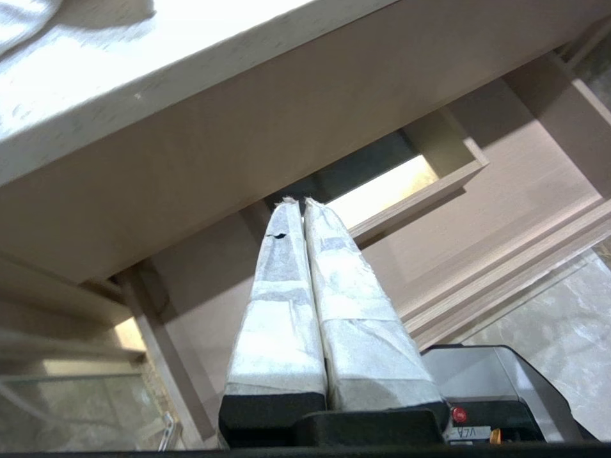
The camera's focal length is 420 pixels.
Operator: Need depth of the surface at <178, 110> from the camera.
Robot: approximately 34.1 centimeters
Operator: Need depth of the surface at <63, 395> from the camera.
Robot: approximately 52.9 centimeters
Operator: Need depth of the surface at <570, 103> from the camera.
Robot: approximately 89.6 centimeters
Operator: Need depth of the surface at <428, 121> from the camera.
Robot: approximately 86.4 centimeters
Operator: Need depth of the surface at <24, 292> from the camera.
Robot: approximately 46.6 centimeters
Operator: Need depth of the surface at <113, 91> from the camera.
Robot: approximately 25.7 centimeters
